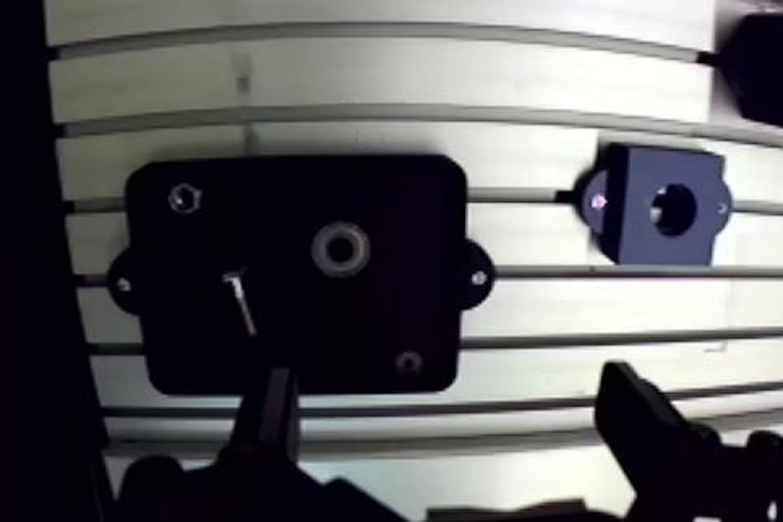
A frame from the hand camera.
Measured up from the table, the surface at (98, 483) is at 2.4 cm.
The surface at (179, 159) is 0.0 cm above the table.
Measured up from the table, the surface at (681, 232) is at 2.3 cm.
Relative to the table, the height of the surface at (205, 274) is 1.5 cm.
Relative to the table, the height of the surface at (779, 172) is 0.0 cm.
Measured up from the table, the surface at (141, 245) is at 1.9 cm.
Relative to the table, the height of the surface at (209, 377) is 1.7 cm.
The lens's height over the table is 36.7 cm.
